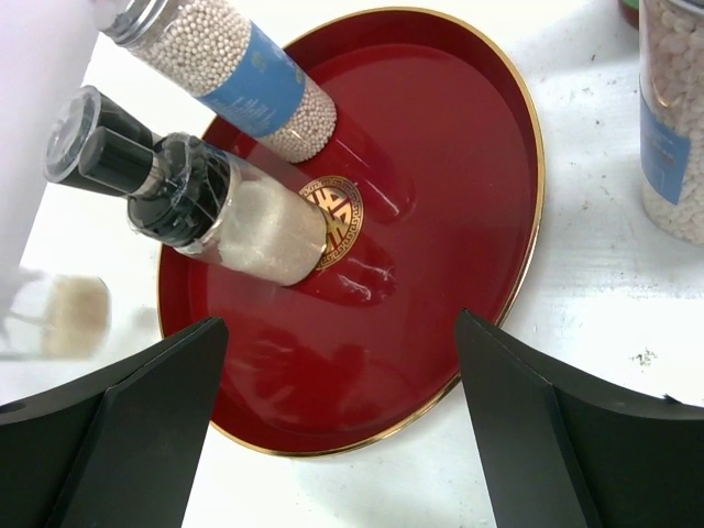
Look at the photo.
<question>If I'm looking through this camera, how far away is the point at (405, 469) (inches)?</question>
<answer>9.1 in</answer>
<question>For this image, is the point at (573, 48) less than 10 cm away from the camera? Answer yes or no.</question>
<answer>No</answer>
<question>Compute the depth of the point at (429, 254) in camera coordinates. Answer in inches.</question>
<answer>9.9 in</answer>
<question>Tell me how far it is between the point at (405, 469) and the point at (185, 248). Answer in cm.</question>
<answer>16.8 cm</answer>
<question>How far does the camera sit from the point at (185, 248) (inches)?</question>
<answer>9.2 in</answer>
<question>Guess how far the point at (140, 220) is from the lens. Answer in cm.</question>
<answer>22.2 cm</answer>
